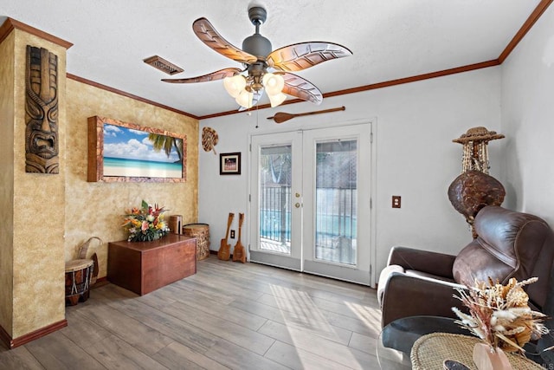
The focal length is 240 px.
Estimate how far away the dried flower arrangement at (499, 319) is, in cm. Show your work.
Endpoints: (456, 315), (546, 315)
Real span ≈ 32.0 cm
Span in pixels = 546 − 456 = 90 px
Depth = focal length × real span / span in pixels = 240 × 32.0 / 90 = 85.3 cm
